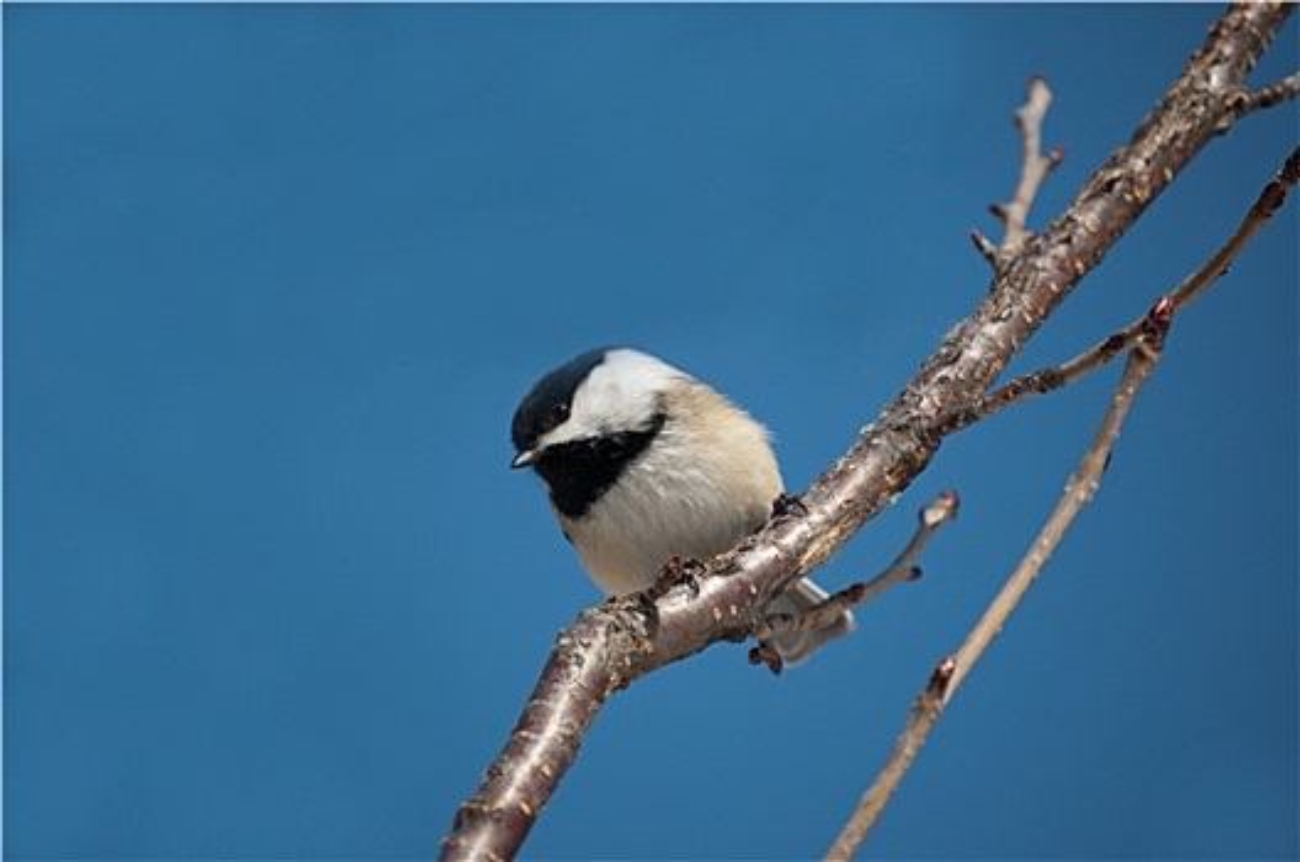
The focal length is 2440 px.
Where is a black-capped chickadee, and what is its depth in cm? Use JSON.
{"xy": [653, 474], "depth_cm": 58.2}
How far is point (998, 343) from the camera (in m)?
0.494
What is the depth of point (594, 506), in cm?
58.6
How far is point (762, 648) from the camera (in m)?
0.462
